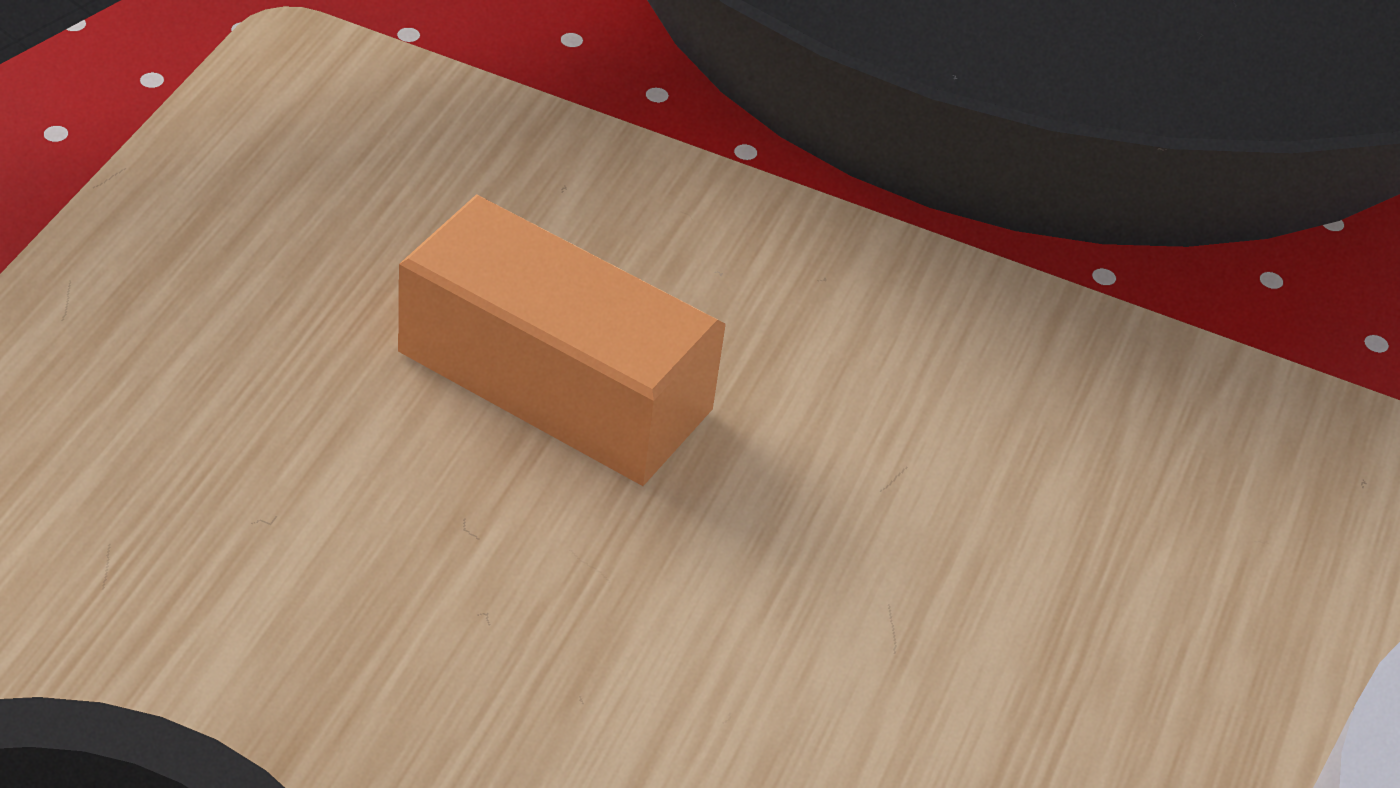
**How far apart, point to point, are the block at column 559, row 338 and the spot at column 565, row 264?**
1.7 centimeters

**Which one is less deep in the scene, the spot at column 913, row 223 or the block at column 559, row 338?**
the block at column 559, row 338

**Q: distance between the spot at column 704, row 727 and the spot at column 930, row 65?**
16.8 centimeters

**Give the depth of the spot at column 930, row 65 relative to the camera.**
48.2 centimeters

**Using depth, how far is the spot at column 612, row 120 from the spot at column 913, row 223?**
6.2 centimeters

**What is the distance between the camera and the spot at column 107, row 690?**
36.4 centimeters

